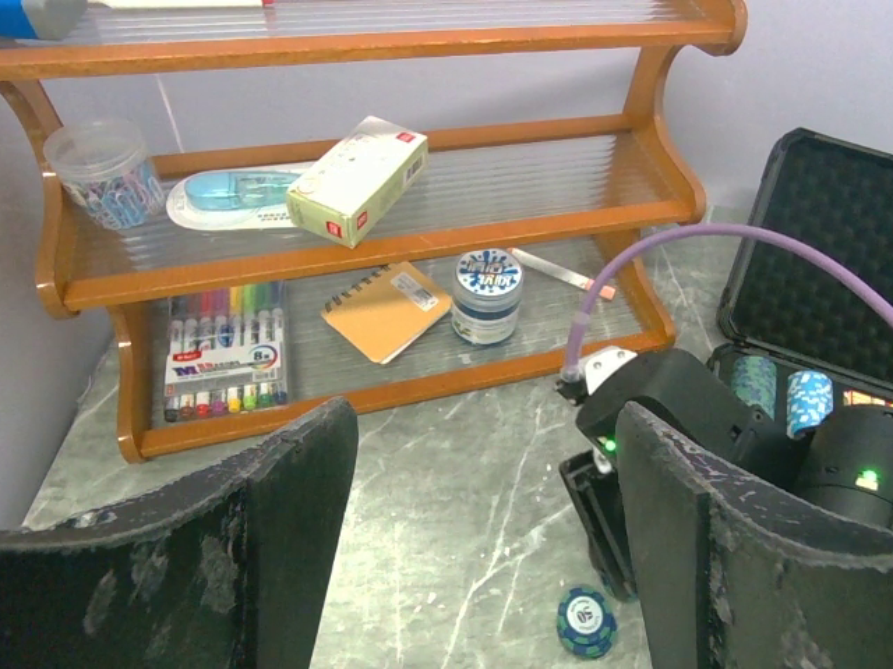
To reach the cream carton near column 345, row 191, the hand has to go left.
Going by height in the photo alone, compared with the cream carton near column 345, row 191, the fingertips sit lower.
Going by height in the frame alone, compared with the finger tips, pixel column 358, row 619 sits lower.
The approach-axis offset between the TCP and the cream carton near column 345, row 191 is 0.27 m.
